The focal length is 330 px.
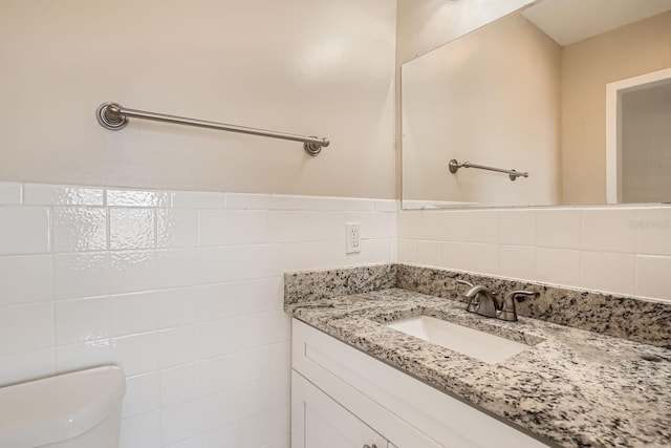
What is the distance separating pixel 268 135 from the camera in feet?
3.31

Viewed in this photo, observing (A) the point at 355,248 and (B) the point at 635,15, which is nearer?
(B) the point at 635,15

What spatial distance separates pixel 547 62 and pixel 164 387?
4.76ft

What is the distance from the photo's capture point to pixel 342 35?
125cm

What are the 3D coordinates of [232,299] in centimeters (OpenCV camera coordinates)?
(-31, 23, 100)

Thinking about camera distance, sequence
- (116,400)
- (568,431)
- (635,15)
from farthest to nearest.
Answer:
(635,15) > (116,400) > (568,431)

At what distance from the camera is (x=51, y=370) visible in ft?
2.51

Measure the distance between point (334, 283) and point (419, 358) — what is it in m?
0.55

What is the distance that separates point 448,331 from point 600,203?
1.74 ft

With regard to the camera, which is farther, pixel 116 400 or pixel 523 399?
pixel 116 400

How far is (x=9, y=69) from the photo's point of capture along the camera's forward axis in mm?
728

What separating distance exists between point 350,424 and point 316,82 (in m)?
1.06

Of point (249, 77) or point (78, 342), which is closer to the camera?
point (78, 342)

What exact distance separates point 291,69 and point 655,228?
3.57 ft

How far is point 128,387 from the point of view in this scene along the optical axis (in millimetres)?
851

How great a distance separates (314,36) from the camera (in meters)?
1.18

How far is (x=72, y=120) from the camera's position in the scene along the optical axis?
0.79 meters

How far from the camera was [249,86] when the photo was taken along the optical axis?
1039mm

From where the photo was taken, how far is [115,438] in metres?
0.73

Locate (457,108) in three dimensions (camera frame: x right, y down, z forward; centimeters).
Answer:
(47, -44, 129)

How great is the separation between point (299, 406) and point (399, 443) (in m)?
0.44

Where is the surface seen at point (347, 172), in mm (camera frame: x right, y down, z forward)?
(45, -192, 1254)

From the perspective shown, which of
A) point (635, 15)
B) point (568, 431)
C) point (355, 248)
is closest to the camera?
point (568, 431)
